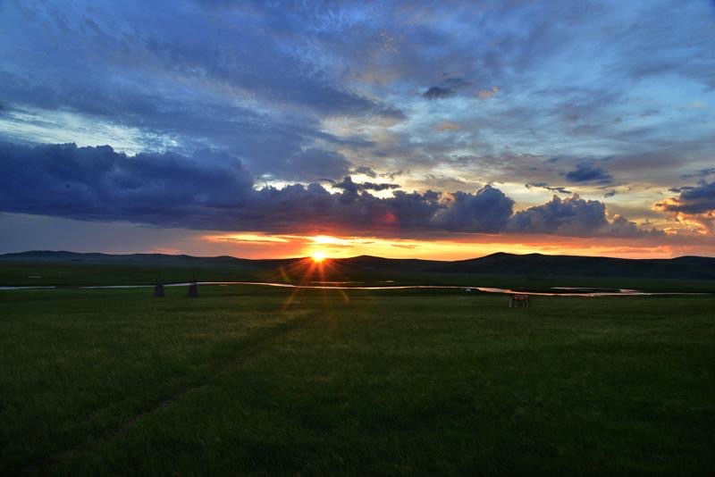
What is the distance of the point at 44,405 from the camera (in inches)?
562

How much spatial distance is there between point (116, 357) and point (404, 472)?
18.0 metres

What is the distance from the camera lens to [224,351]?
2441cm

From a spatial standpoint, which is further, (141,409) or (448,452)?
(141,409)

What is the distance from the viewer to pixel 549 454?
10188 mm

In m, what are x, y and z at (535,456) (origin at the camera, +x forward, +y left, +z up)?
(10.03, -4.07, -4.96)

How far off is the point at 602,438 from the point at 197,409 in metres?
11.6

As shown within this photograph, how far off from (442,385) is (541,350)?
9.47m

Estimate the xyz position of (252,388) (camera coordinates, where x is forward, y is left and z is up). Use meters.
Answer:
(16.47, 3.93, -5.60)

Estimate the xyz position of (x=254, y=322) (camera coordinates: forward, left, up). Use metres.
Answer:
(36.19, 8.49, -6.95)

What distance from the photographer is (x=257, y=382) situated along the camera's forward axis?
17312 mm

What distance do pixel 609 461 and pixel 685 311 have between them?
44.5 m

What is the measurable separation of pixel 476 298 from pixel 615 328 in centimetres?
4097

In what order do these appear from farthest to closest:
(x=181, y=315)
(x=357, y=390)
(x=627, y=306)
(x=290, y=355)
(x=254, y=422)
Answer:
1. (x=627, y=306)
2. (x=181, y=315)
3. (x=290, y=355)
4. (x=357, y=390)
5. (x=254, y=422)

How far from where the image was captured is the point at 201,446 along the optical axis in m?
11.1

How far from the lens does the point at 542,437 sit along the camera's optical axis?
11.2 meters

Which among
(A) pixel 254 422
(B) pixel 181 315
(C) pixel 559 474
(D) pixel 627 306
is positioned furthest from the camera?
(D) pixel 627 306

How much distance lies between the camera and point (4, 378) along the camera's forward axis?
17.8 meters

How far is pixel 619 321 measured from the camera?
120 ft

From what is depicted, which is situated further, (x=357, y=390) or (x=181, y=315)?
(x=181, y=315)

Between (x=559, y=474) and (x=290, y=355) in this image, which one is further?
(x=290, y=355)

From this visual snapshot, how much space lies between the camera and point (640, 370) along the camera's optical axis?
59.2 feet

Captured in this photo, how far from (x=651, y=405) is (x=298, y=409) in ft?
36.3
